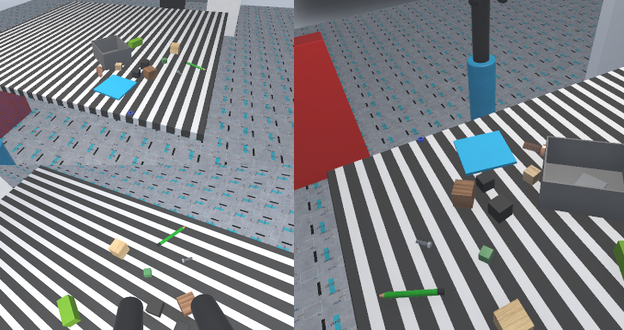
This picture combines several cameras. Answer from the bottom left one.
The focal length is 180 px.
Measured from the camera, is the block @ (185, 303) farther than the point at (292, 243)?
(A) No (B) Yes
(A)

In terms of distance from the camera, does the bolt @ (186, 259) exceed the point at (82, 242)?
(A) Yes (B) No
(B)

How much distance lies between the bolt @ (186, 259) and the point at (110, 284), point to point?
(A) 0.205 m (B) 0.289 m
(A)

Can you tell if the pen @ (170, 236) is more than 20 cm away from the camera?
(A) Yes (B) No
(A)

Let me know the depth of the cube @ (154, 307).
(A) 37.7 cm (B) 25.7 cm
(A)

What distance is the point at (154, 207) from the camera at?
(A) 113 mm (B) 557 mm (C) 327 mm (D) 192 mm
(B)

